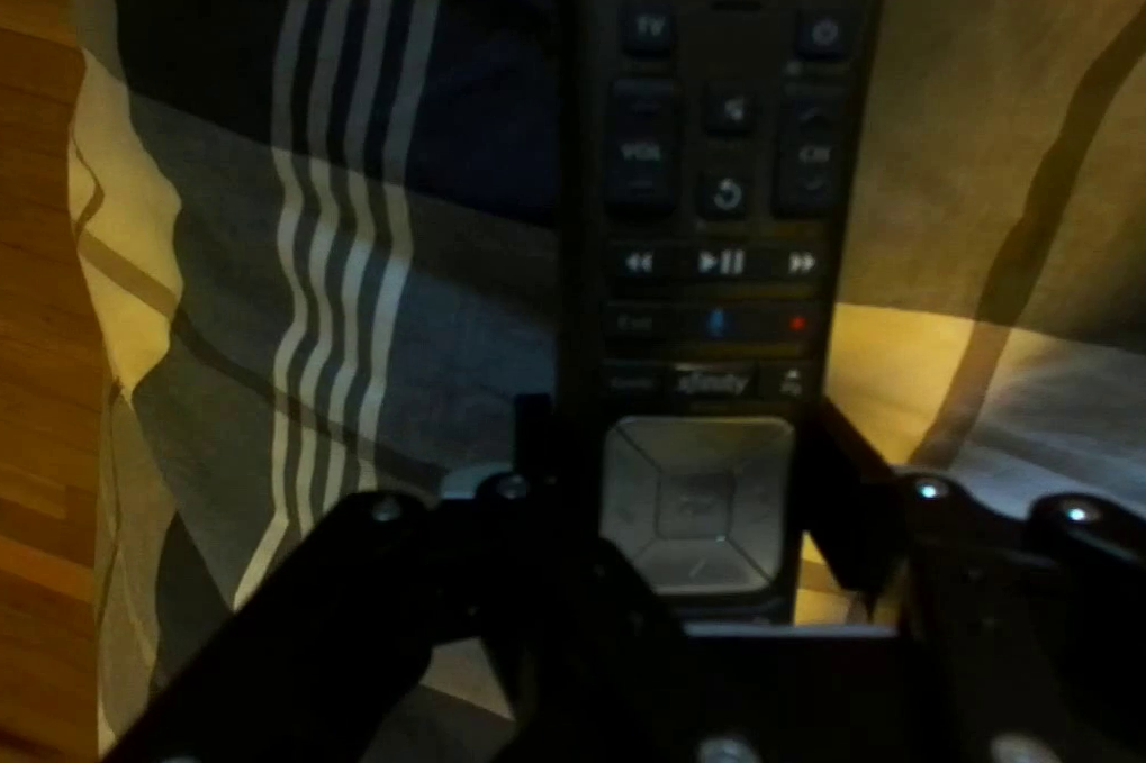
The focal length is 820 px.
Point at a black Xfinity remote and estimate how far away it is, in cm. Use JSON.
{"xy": [715, 47], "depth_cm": 12.2}
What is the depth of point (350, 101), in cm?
19.3
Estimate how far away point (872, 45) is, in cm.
12.3
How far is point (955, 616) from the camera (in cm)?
8.9
